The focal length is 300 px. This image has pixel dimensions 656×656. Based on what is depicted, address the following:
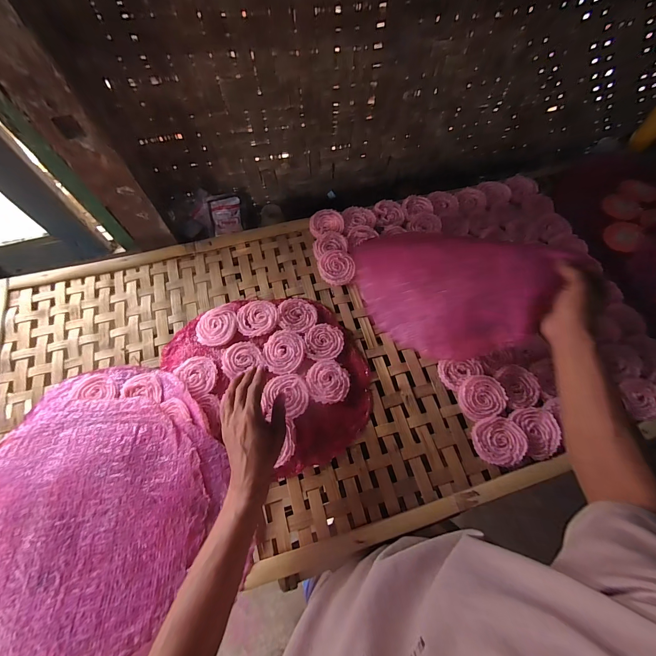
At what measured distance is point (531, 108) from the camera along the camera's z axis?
72.8 cm

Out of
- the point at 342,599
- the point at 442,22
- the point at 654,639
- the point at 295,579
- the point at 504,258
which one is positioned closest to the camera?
the point at 654,639

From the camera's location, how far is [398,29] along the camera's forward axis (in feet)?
1.728

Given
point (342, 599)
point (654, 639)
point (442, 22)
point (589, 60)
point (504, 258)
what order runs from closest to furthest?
point (654, 639) < point (342, 599) < point (504, 258) < point (442, 22) < point (589, 60)

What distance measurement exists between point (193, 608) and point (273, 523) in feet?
0.465

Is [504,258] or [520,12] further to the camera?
[520,12]

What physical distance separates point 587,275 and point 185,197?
79.7 cm

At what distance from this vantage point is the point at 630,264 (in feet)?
1.962

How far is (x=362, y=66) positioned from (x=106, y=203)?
56.6cm

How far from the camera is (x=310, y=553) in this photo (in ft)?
1.408

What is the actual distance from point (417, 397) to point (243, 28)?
67.4 cm

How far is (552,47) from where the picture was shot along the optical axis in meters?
0.602

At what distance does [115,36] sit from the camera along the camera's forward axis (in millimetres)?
459

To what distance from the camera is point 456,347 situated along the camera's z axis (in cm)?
48.0

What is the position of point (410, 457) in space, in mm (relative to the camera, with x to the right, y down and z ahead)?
(132, 207, 480)

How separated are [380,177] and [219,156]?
0.427m

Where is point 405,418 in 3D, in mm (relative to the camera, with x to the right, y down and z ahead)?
(131, 153, 505)

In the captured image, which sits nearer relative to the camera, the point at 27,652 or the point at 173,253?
the point at 27,652

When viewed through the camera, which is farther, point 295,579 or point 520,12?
point 520,12

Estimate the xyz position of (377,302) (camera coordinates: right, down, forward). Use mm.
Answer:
(88, -46, 533)

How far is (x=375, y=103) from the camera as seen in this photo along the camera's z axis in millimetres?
635

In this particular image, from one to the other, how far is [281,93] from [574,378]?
69.4 cm

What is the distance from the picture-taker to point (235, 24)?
477 millimetres
